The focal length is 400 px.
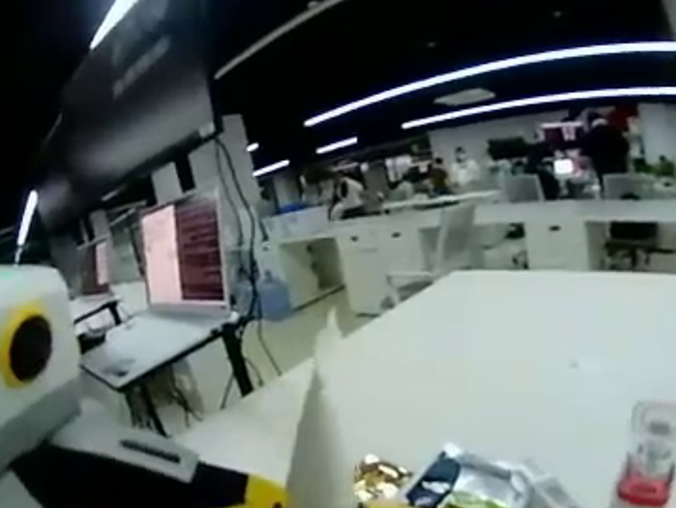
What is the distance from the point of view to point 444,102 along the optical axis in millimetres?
5803

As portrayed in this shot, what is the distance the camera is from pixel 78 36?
203.1 cm

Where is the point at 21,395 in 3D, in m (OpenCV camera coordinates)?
(-0.099, 0.039, 0.089)

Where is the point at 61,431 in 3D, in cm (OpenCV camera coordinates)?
(-10.6, 6.3, 11.2)

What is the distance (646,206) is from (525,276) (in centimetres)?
206.5

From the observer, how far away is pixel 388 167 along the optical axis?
19.053ft

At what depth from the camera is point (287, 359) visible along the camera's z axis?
8.888 ft

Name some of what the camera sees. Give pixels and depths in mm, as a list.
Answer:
- monitor (184, 255): 755 mm

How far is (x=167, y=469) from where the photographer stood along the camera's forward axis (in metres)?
0.12

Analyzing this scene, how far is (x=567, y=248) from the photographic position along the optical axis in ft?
6.79

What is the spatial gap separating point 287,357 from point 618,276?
2297mm

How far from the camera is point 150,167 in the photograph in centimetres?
62.9

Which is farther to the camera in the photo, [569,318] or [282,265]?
[282,265]

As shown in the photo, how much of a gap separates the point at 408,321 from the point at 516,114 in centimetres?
593.1

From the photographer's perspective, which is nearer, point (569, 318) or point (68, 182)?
point (569, 318)

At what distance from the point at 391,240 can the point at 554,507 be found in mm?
2685

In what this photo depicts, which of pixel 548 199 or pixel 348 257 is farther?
pixel 548 199

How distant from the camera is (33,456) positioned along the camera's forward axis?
0.10m
